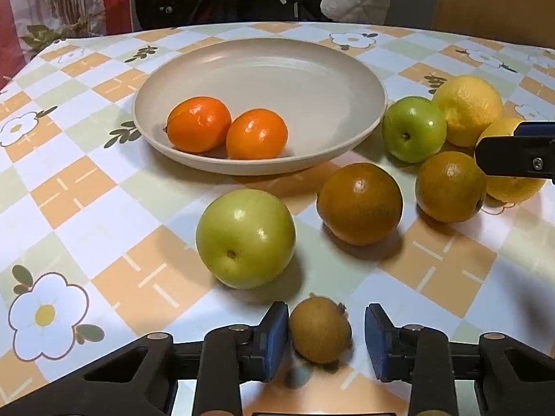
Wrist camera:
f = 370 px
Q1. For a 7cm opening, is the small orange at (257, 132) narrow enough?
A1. Yes.

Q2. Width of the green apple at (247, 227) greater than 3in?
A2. No.

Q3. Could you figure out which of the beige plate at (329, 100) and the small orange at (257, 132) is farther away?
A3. That's the beige plate.

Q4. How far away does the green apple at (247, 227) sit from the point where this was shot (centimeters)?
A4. Around 15.7cm.

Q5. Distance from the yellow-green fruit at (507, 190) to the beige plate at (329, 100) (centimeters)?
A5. It comes to 16.1cm.

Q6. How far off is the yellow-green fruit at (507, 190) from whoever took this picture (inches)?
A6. 8.5in from the camera.

